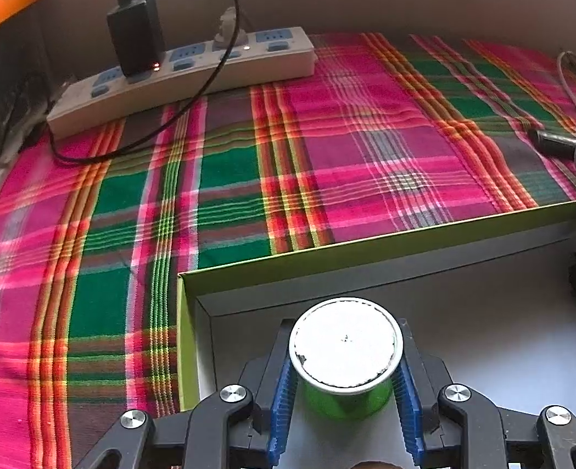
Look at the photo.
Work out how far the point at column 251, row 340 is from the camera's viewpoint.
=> 13.2 centimeters.
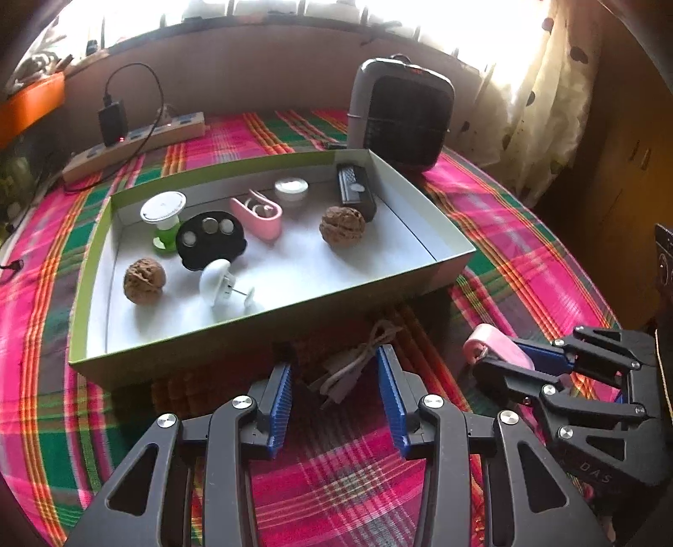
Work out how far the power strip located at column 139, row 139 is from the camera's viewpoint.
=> 24.6 centimeters.
